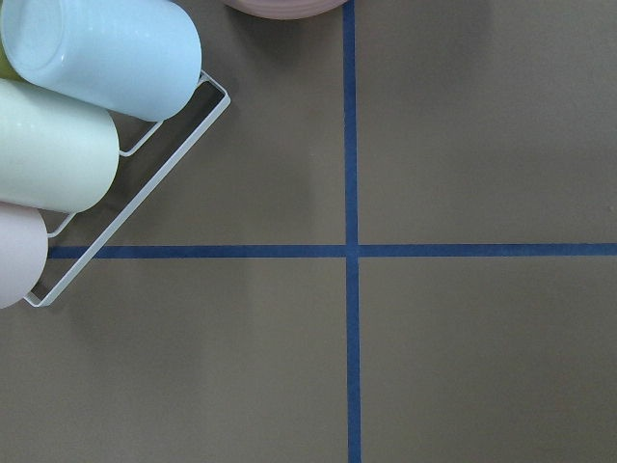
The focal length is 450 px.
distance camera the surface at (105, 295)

14.0 inches or so.

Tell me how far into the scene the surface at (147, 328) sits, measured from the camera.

Around 13.8 inches.

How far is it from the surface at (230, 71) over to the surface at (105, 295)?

roughly 8.1 inches

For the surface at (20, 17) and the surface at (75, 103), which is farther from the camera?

The surface at (75, 103) is the more distant one.

